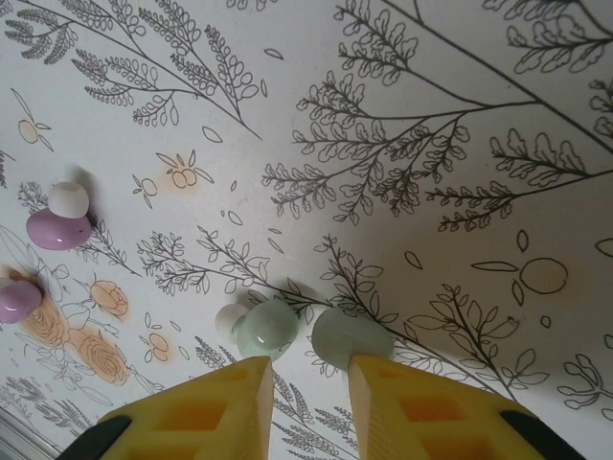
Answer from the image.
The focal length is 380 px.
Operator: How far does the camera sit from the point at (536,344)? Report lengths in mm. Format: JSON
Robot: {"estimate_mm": 88}
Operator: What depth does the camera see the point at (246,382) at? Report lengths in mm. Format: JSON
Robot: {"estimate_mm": 75}
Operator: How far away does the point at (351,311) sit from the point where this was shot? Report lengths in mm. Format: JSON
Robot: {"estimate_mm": 104}
